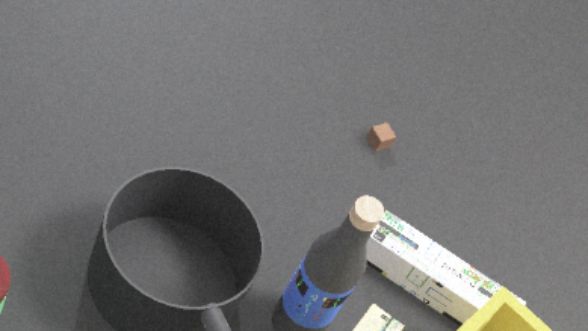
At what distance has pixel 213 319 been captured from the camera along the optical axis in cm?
162.5

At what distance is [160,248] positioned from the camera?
5.786 feet

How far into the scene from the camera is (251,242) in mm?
1722

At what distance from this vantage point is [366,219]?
158.0 cm

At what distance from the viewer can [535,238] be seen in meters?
1.933

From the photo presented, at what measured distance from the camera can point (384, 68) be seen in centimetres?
201.0

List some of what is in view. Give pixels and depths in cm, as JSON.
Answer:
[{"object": "bottle", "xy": [327, 275], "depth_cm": 164.2}, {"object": "pot", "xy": [182, 263], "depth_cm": 176.1}, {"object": "cube", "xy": [381, 136], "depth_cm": 191.9}]

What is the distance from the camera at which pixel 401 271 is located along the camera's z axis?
1817mm
